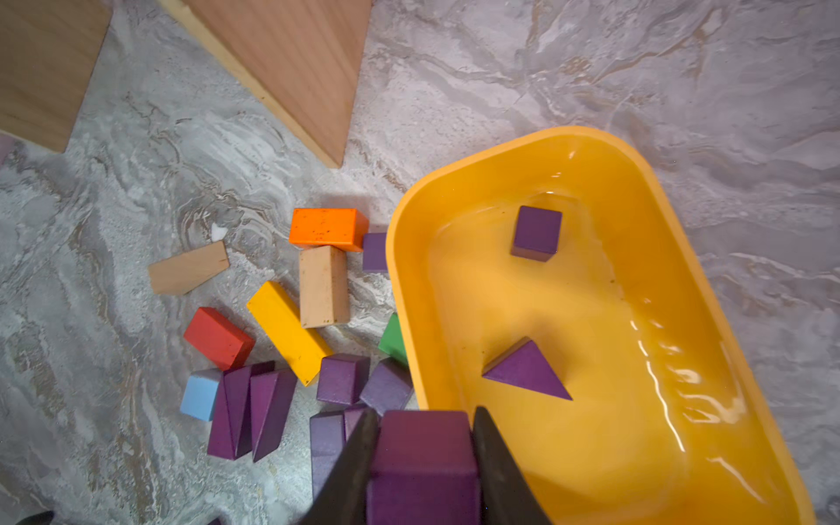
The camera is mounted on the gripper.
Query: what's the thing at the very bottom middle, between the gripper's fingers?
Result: it's a purple block being held by the gripper.
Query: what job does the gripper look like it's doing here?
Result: it seems to be sorting blocks by picking up purple ones and putting them in a container.
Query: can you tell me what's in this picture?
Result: a gripper holds a purple block beside a yellow-orange bin with two purple blocks in it, with more colorful blocks scattered on a gray marbled surface.
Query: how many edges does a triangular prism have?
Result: nine edges
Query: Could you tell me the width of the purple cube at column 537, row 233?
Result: 3.0 cm
